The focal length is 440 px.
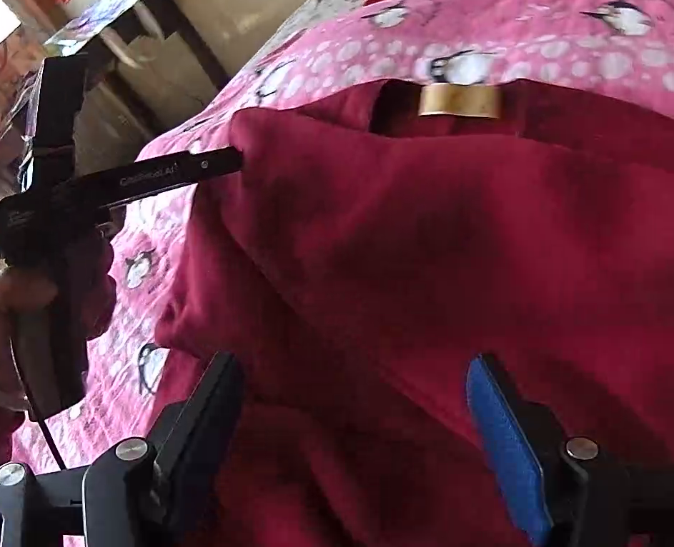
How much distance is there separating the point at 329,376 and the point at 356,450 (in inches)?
1.65

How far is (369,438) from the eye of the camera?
0.641 feet

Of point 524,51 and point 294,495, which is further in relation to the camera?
point 524,51

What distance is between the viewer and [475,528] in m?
0.14

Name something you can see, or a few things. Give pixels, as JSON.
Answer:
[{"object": "garment", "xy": [489, 258]}]

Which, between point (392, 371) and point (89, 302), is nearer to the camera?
point (392, 371)

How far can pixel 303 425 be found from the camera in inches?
8.14

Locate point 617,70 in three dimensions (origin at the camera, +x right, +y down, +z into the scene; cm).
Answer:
(14.8, -10.6, 18.0)

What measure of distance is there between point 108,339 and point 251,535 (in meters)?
0.27

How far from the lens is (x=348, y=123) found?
27.1 centimetres

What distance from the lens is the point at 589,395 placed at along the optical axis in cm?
13.3

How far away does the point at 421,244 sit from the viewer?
0.20 metres

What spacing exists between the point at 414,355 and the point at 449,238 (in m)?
0.06

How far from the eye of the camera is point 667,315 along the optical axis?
12.2 cm

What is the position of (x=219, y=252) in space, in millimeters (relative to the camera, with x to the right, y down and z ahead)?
(-79, -14, 289)

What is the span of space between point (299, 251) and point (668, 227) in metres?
0.19

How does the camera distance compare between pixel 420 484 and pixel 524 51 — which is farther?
pixel 524 51

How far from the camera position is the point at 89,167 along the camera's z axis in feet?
7.03
